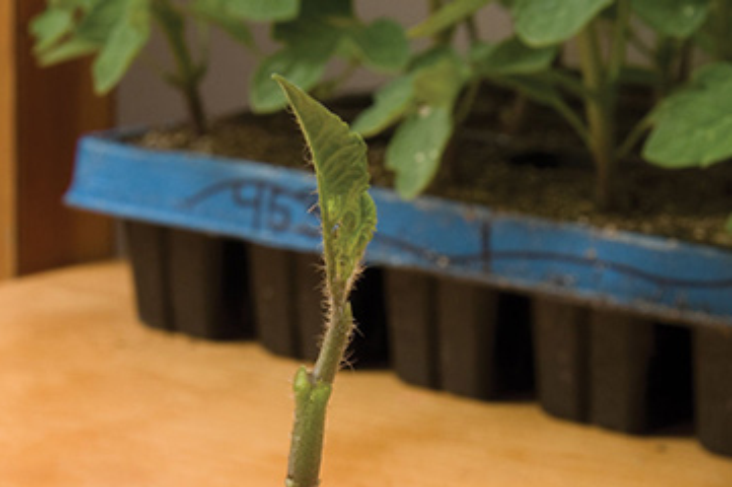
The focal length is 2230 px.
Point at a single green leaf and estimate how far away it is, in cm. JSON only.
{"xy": [337, 185], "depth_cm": 28.7}
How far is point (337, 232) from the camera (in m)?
0.287
